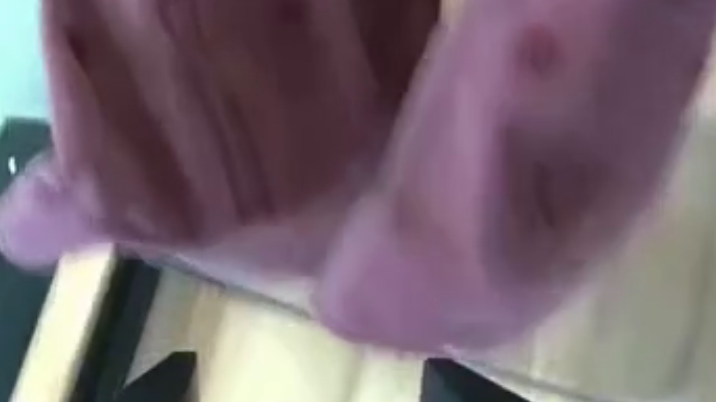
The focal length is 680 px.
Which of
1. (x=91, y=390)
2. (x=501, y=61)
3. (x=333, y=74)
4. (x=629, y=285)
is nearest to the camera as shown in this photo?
(x=501, y=61)

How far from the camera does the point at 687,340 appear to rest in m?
0.32

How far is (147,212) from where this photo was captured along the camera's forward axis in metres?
0.14

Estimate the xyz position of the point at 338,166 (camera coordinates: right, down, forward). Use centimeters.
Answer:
(-0.6, -0.9, 18.0)

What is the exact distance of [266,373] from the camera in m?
0.29

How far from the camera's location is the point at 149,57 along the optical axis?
0.14m

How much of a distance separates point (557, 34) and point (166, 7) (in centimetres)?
7.9

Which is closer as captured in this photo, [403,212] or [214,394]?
[403,212]

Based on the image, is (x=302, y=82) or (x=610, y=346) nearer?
(x=302, y=82)

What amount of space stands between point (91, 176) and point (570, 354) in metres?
0.24

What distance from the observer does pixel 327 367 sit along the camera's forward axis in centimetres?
29.2

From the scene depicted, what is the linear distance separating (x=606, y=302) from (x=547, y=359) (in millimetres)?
38

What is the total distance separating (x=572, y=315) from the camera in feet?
1.03

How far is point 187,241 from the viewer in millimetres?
155

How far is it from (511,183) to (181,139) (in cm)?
7.3

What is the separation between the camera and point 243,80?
0.16 m

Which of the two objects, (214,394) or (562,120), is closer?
(562,120)

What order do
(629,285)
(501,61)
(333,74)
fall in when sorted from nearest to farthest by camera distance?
(501,61), (333,74), (629,285)

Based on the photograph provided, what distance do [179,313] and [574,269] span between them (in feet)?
0.59

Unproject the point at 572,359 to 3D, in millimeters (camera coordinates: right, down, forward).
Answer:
(93, 70, 308)

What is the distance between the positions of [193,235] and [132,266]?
0.15 meters

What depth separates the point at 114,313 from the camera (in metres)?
0.28

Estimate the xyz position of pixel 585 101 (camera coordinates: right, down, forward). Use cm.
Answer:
(4.6, -2.0, 14.9)
